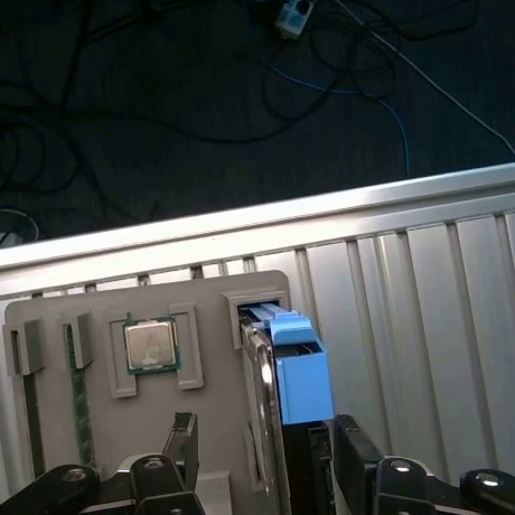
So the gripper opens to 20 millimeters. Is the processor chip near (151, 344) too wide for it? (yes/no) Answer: Yes
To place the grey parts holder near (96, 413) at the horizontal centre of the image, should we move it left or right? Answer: Right
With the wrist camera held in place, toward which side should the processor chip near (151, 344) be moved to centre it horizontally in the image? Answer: Right
